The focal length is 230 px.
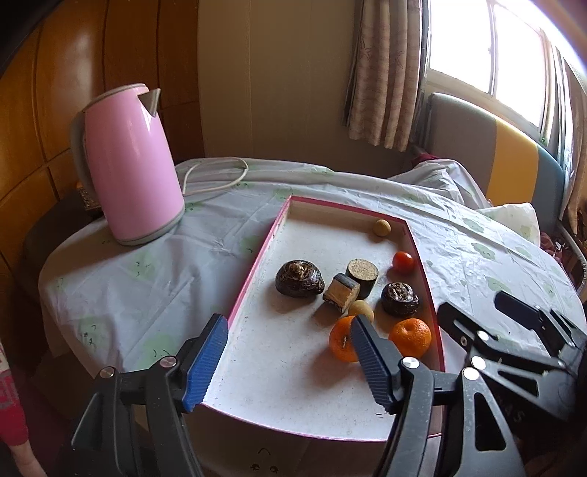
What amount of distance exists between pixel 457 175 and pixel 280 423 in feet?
3.06

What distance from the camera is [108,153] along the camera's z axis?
202mm

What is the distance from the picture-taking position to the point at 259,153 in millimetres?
1402

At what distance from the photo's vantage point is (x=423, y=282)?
223mm

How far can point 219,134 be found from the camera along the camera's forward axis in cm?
140.5

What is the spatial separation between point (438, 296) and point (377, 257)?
0.326ft

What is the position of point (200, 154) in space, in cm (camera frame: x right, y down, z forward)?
(-67.8, -78.1, 150.6)

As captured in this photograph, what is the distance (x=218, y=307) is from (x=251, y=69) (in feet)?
4.83

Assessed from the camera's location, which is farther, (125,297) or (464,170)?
(464,170)

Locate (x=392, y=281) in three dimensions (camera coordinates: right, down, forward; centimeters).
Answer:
(12.5, 3.1, 25.2)

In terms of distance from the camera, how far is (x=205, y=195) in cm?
39.6

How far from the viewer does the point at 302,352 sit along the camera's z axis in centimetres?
18.3

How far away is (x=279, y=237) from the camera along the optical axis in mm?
300

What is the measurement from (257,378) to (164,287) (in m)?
0.15

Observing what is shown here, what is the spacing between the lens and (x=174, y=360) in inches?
2.84

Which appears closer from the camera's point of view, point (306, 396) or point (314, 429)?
point (314, 429)

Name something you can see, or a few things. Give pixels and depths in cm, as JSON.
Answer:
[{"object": "tomato", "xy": [403, 262], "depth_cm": 25.3}]

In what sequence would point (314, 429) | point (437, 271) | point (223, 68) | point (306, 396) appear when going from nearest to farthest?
point (314, 429) < point (306, 396) < point (437, 271) < point (223, 68)
